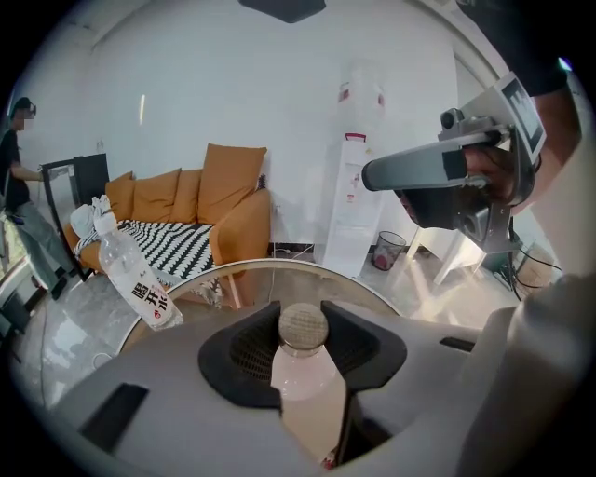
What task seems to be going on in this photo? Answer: Gripping a bottle
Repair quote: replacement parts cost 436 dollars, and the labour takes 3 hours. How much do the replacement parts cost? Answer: 436 dollars
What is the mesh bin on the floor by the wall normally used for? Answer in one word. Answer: Rubbish
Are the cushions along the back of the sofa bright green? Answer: No, the cushions on the sofa are orange-brown.
Need depth of the orange sofa at (233, 201) from the camera. Answer: Approximately 30.7 inches.
